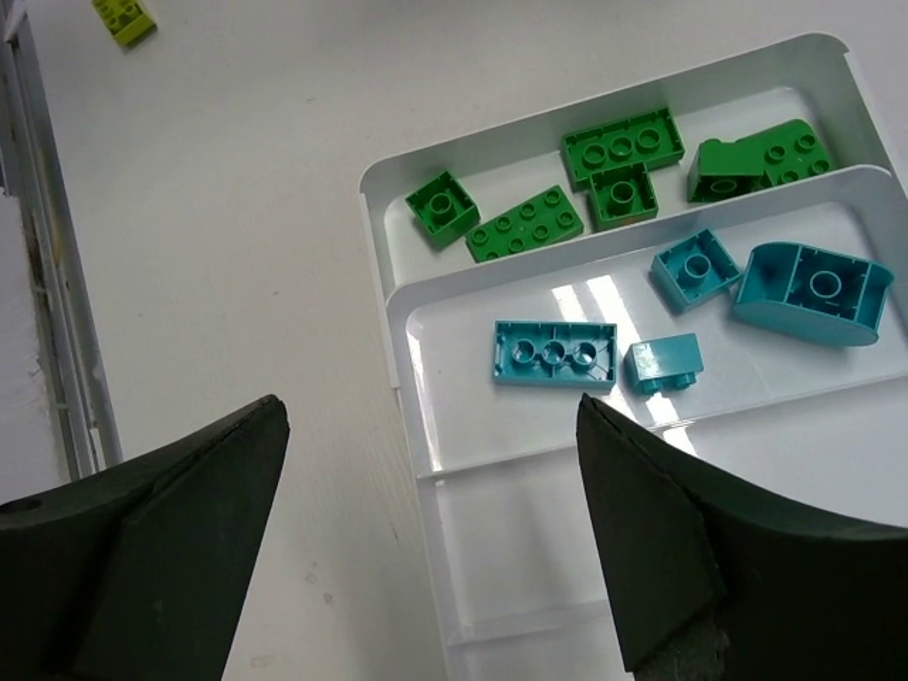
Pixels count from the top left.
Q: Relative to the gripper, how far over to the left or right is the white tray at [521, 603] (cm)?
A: right by 4.1 centimetres
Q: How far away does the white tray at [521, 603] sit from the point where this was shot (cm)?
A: 29.0 centimetres
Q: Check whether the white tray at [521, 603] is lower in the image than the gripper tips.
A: yes
